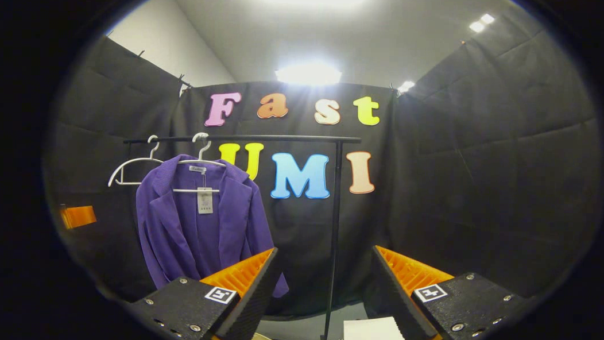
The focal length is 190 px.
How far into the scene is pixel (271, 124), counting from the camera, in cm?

The depth is 127.1 cm.

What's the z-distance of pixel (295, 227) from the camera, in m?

1.070 m or so.

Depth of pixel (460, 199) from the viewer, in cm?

Maybe 54.9 cm.

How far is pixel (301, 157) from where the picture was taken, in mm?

Its depth is about 1174 mm.

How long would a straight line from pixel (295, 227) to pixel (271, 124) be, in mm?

Roughly 809 mm in a straight line.

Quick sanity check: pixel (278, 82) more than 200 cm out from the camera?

no

